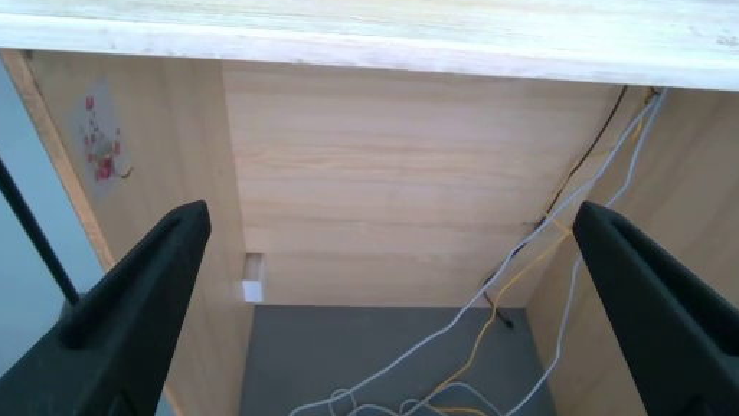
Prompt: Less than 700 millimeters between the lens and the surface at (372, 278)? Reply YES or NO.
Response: NO

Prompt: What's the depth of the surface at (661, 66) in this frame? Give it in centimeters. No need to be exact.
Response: Around 27 centimeters.

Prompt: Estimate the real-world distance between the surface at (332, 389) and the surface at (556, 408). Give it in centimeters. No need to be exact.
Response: It's about 53 centimeters.

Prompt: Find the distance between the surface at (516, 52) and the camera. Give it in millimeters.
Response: Maybe 266 millimeters.

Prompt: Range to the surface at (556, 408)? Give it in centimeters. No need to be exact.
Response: It's roughly 115 centimeters from the lens.

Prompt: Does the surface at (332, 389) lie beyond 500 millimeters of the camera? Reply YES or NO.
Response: YES

